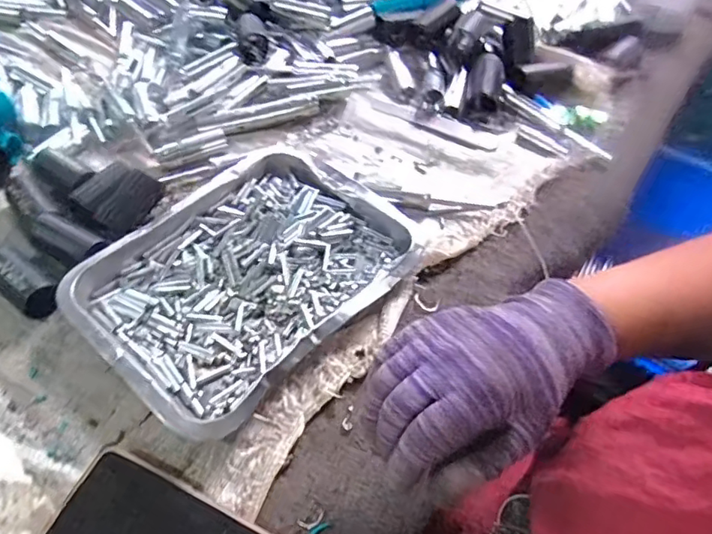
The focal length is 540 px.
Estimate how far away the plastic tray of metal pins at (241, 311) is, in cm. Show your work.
Endpoints: (142, 401), (376, 192)
Real size ≈ 25.0 cm
Apparent size = sqrt((376 - 142)^2 + (401 - 192)^2) = 314 px
Distance from the camera = focal length * real size / apparent size = 540 * 25.0 / 314 = 43.0 cm
